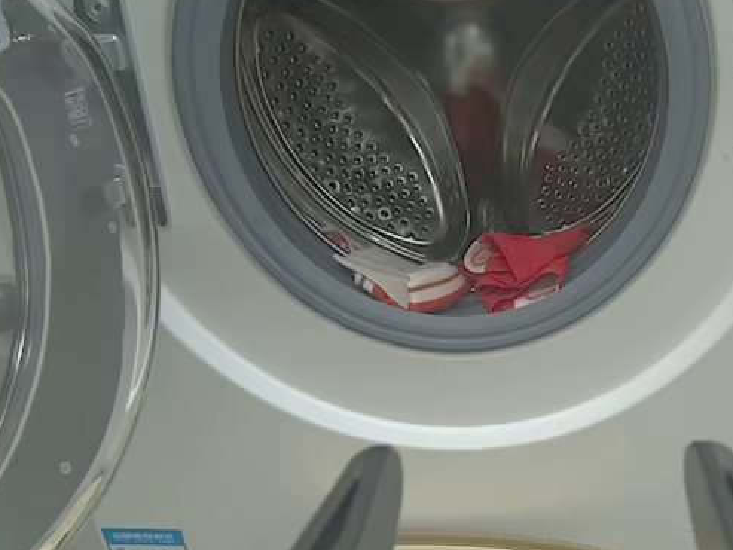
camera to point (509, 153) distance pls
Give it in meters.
about 0.717 m

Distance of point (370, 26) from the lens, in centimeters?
about 68.7 cm

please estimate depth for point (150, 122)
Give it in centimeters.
about 48.0 cm

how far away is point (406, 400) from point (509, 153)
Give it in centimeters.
about 29.9 cm

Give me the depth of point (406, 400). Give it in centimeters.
about 53.8 cm

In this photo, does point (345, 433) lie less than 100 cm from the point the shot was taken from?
yes

